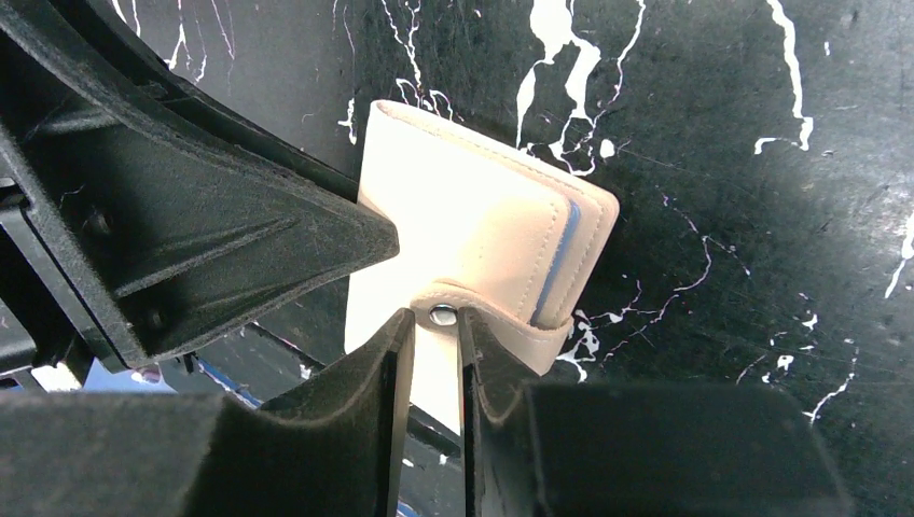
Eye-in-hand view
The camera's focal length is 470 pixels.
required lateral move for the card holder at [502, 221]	right
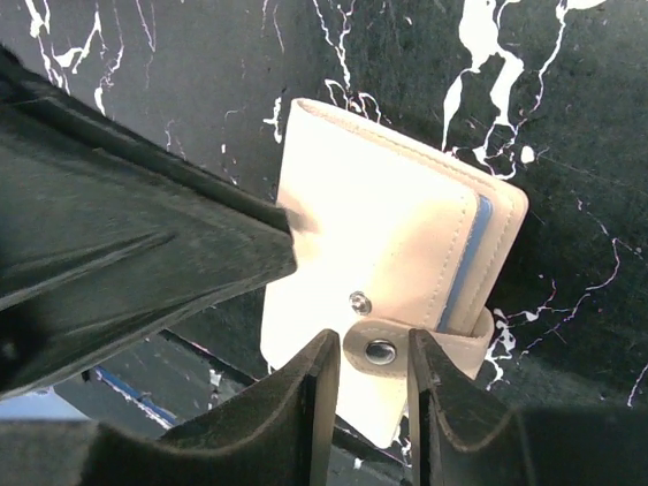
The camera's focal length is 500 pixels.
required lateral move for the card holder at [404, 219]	right
